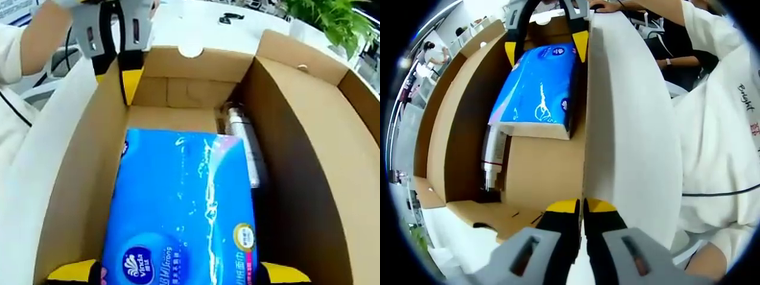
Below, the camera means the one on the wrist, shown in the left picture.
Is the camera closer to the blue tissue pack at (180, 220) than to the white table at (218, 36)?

yes

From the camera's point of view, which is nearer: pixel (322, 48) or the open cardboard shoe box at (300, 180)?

the open cardboard shoe box at (300, 180)

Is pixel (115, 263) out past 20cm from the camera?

no

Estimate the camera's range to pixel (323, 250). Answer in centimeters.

9.2cm

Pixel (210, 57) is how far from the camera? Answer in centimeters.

21.6cm

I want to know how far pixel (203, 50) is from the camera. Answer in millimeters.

212mm

